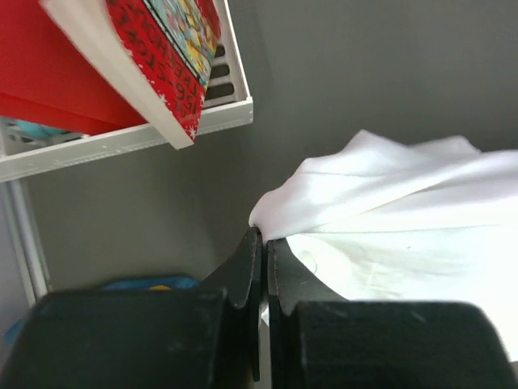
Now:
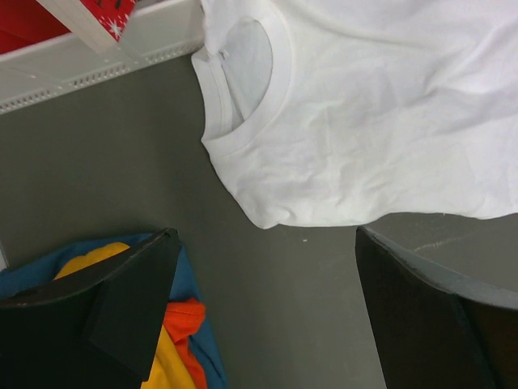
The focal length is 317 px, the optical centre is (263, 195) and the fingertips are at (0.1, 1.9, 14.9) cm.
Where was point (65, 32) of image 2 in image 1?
[145, 123]
